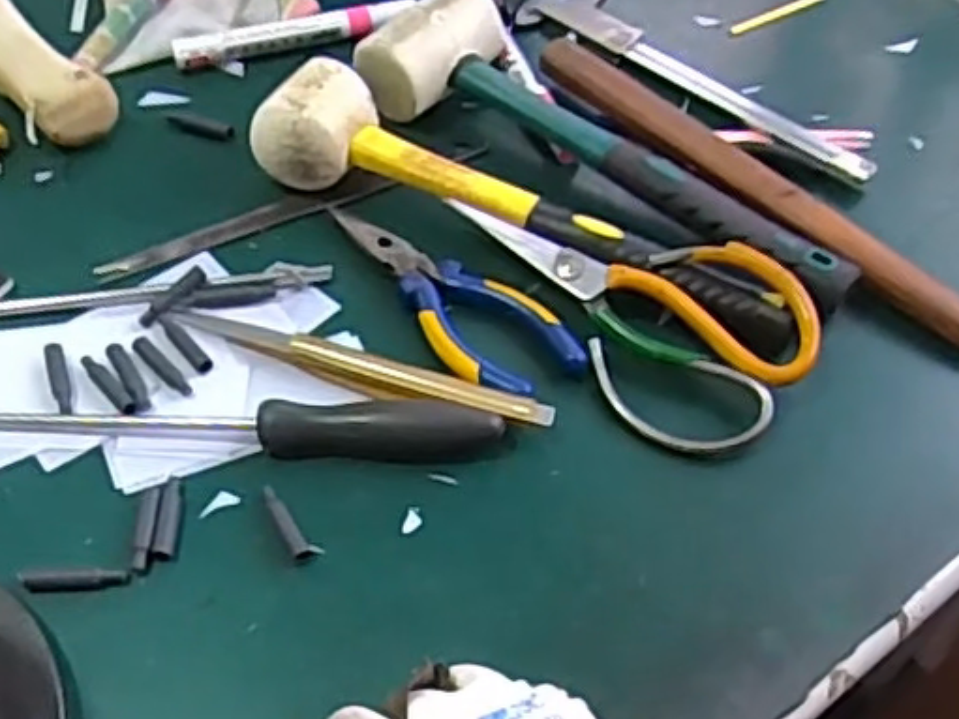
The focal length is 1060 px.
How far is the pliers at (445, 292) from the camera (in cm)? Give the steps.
Edge pixels: (346, 236), (582, 344)
Physical span across the line of sight ≈ 12.4 cm
Span in pixels = sqrt((582 - 346)^2 + (344 - 236)^2) = 260 px
Depth = focal length * physical span / span in pixels = 1060 * 12.4 / 260 = 50.6 cm
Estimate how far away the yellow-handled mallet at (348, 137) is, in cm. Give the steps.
Edge pixels: (260, 102), (821, 351)
Physical span across the line of sight ≈ 29.9 cm
Span in pixels = sqrt((821 - 260)^2 + (351 - 102)^2) = 614 px
Depth = focal length * physical span / span in pixels = 1060 * 29.9 / 614 = 51.6 cm
